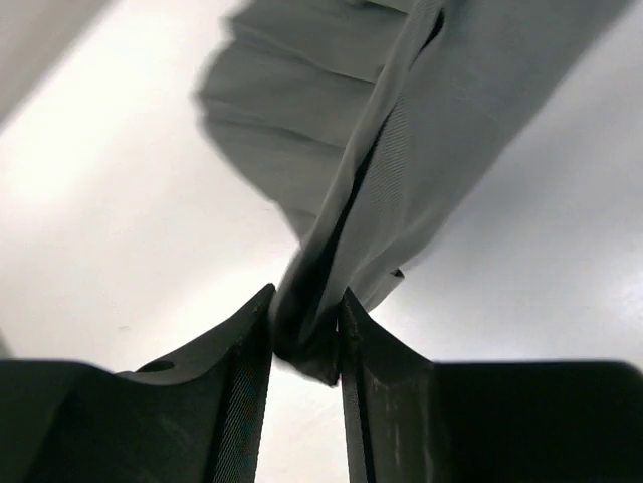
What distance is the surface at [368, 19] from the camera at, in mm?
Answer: 355 mm
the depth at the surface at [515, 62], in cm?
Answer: 31.8 cm
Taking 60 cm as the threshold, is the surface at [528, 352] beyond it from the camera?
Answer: no
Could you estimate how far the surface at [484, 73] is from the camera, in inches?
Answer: 12.4 in
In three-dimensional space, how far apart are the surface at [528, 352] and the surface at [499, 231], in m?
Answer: 0.107 m
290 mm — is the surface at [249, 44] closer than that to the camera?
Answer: no
